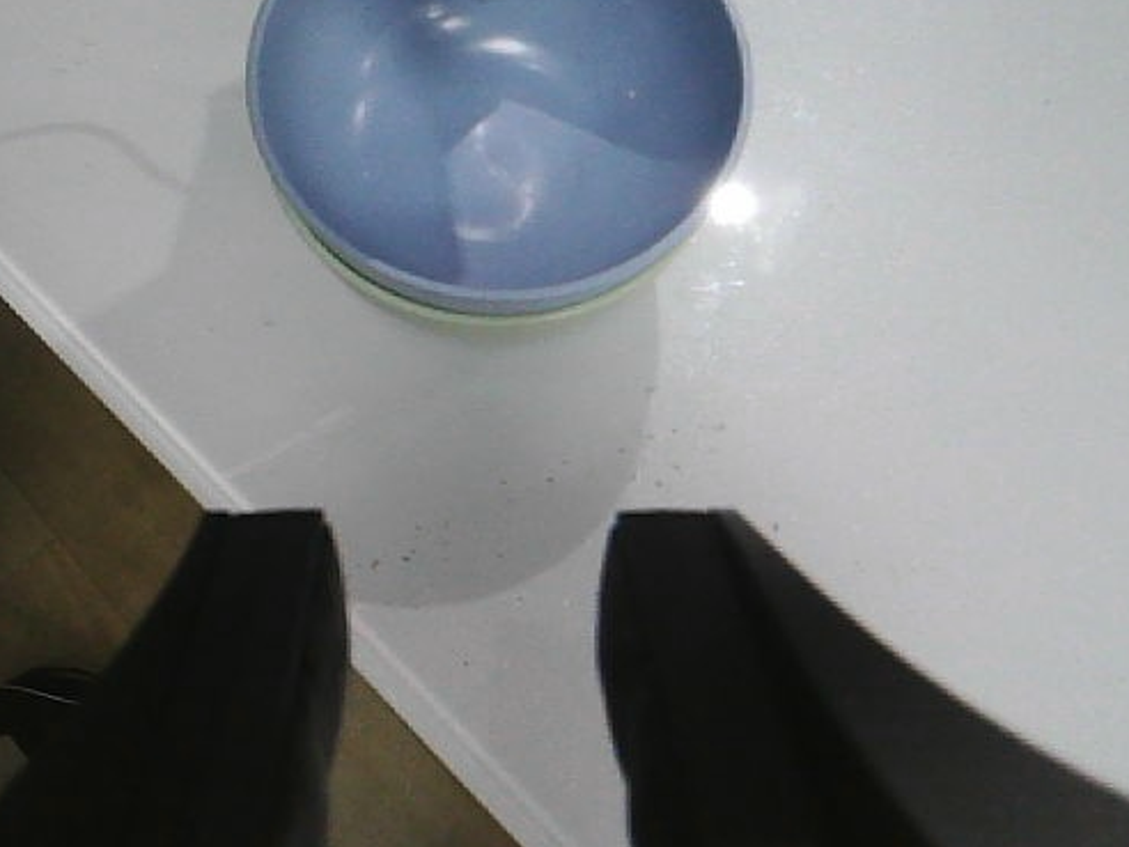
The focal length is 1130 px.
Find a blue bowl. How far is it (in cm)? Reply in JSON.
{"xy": [501, 145], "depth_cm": 38.2}
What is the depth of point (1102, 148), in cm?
40.1
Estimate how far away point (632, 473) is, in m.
0.35
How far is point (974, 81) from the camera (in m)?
0.41
